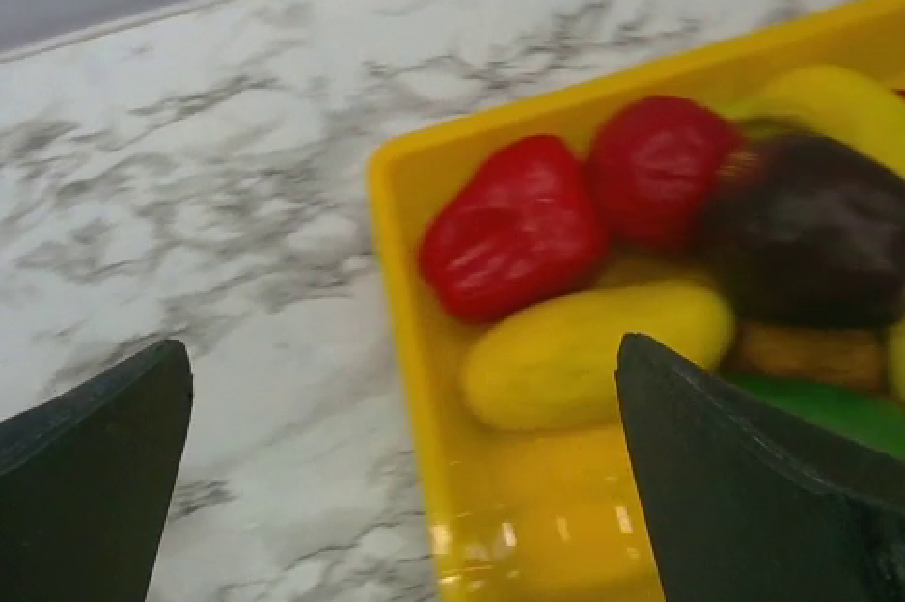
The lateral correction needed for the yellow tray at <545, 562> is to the right.
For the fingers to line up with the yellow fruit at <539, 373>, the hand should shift 52 millimeters to the right.
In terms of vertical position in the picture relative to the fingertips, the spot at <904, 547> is further down.
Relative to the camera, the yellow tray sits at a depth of 340 millimeters.
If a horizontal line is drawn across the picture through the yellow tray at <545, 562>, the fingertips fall above it.
